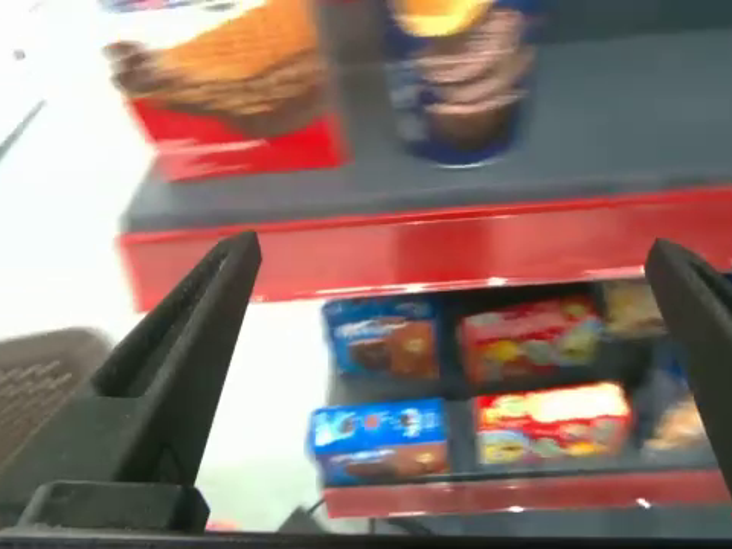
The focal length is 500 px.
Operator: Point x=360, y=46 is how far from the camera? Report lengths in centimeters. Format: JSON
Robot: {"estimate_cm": 31}
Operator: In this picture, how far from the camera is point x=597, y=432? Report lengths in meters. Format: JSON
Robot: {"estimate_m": 0.46}
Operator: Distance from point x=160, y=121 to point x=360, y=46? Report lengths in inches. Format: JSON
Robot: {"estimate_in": 5}
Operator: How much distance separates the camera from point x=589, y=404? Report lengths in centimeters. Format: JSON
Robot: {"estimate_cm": 45}
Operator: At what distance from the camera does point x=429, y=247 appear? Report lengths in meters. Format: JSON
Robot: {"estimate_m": 0.23}
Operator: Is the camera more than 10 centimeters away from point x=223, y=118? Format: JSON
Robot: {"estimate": true}
